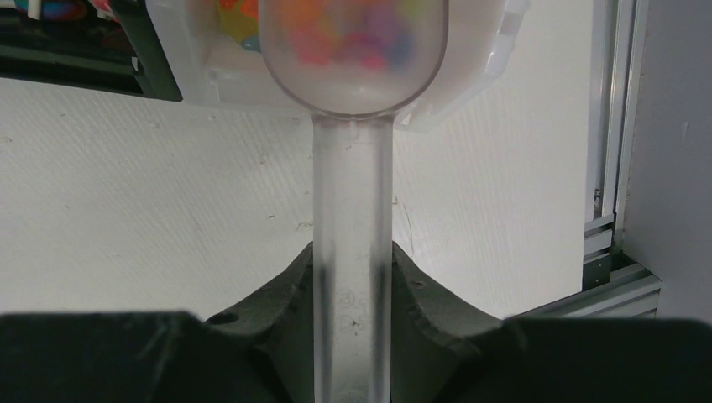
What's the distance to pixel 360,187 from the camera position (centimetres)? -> approximately 11.6 centimetres
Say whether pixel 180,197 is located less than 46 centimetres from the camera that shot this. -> yes
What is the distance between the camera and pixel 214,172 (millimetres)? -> approximately 215 millimetres
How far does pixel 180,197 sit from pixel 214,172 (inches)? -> approximately 1.1 inches
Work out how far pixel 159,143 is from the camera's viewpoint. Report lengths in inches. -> approximately 7.9 inches
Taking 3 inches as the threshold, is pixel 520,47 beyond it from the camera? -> yes
